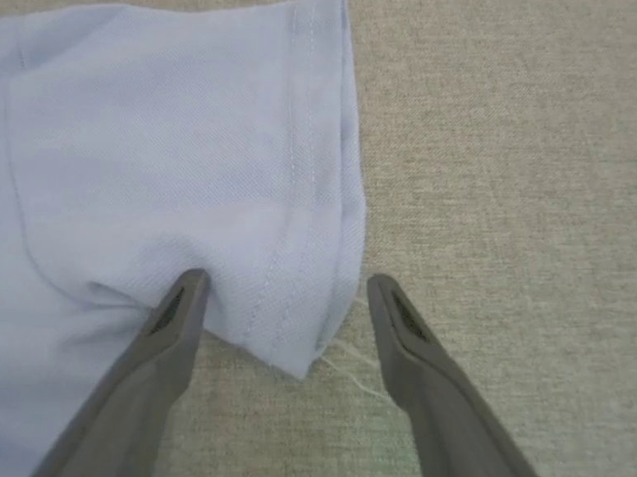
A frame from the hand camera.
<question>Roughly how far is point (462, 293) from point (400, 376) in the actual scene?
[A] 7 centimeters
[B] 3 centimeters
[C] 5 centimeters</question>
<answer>C</answer>
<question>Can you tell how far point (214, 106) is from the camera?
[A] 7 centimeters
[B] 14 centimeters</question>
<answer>B</answer>
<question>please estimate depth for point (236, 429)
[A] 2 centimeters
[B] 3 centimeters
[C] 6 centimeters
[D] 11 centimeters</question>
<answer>D</answer>
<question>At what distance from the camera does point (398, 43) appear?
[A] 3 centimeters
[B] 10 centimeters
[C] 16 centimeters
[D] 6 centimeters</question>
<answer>C</answer>
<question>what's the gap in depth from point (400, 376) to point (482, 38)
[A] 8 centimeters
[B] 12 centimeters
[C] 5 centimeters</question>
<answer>A</answer>
